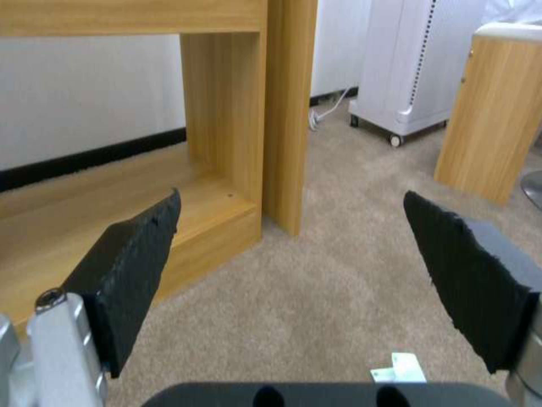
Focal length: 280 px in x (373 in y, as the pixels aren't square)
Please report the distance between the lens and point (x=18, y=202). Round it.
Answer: 65 centimeters.
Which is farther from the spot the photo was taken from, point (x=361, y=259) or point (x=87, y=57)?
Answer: Point (x=87, y=57).
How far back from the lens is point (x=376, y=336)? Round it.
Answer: 55 centimeters.
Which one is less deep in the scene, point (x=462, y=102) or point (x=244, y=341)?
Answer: Point (x=244, y=341).
